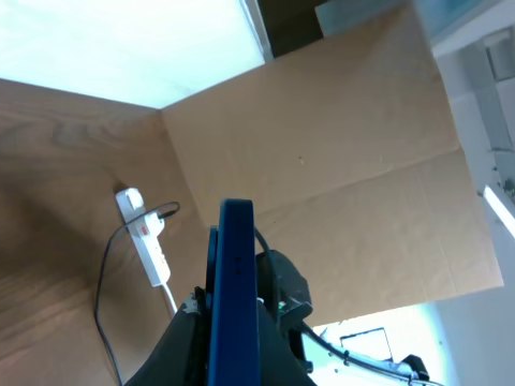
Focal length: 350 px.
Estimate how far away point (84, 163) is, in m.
0.631
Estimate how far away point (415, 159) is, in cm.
93.0
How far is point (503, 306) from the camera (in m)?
3.201
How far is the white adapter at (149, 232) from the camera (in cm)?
73.2
